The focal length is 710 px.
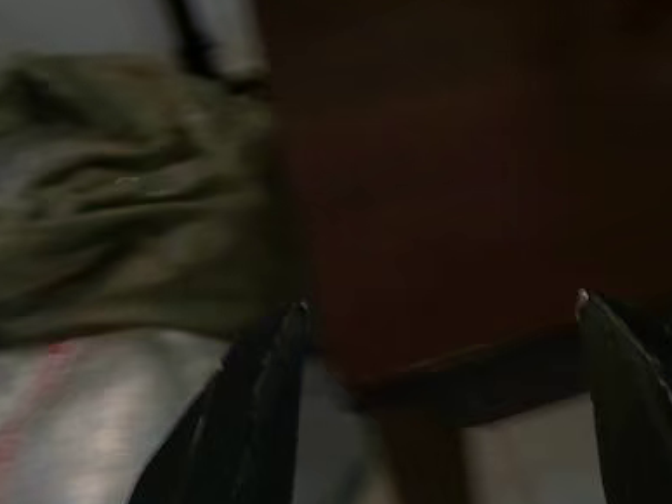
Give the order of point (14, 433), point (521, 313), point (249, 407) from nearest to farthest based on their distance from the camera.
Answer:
point (249, 407) < point (521, 313) < point (14, 433)

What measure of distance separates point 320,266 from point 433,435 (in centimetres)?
8.3

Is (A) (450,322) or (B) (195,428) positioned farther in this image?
(A) (450,322)

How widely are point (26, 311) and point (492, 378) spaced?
78.5 centimetres

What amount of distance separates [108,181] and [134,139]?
0.11 metres

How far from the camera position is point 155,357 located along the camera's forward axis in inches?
33.82

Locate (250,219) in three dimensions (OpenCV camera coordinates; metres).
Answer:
(-0.106, -0.041, 0.908)

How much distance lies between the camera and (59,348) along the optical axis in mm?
910

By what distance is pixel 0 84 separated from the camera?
103.8cm

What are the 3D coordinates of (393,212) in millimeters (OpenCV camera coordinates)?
(26, -17, 318)

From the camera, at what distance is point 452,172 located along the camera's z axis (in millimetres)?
332

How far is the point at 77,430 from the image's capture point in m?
0.79

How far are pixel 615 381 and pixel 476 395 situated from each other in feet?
0.60

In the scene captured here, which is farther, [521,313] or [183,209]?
[183,209]

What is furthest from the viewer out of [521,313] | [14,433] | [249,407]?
[14,433]

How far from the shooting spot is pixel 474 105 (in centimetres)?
37.3

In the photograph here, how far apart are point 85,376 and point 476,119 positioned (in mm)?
640

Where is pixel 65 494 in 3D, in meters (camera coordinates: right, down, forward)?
(-0.280, 0.252, 0.768)

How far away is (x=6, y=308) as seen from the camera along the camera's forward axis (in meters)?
0.91

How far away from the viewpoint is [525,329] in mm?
256

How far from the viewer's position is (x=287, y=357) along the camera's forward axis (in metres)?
0.10

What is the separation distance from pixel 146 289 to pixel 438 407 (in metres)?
0.69

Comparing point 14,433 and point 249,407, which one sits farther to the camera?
point 14,433
